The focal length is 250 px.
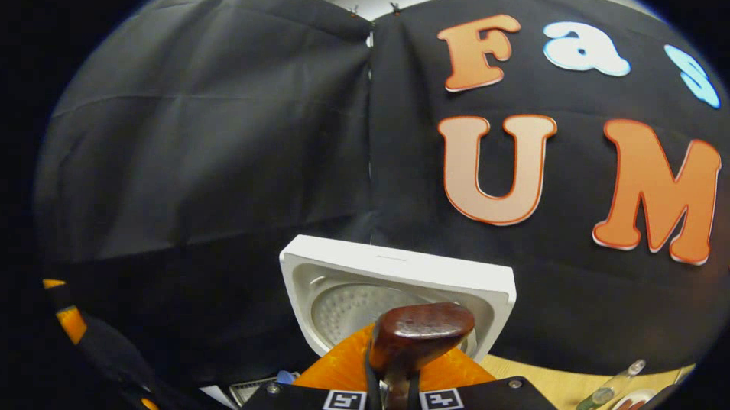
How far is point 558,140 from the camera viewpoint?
16.61 inches

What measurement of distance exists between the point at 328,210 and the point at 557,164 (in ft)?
2.552

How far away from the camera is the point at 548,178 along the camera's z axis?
454 mm

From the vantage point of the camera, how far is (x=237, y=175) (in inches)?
25.22

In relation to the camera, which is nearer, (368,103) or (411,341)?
(411,341)

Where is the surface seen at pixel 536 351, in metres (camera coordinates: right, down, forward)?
(0.472, 0.471, 0.444)

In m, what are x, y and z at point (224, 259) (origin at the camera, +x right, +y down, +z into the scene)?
(-0.426, 0.177, 0.634)

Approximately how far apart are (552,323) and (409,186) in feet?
2.207

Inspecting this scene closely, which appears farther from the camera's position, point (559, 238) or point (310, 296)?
point (559, 238)

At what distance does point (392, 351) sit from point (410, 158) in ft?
2.651

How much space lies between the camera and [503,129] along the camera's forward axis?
53.5 cm

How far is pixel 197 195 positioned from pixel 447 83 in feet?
2.686

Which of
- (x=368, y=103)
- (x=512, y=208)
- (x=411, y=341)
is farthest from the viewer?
(x=368, y=103)

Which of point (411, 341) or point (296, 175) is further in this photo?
point (296, 175)

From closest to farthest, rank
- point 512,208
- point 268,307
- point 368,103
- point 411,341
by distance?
point 411,341 → point 512,208 → point 268,307 → point 368,103

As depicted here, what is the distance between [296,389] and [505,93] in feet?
2.398

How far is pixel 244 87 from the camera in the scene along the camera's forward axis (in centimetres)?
61.4

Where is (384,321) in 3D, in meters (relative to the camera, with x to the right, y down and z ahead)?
(0.006, 0.043, 0.072)

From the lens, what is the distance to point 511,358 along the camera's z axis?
501 millimetres

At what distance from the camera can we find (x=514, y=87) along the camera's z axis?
489mm

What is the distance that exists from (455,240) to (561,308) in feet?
1.271

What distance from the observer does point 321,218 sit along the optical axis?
0.908 meters

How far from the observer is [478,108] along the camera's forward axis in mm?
588
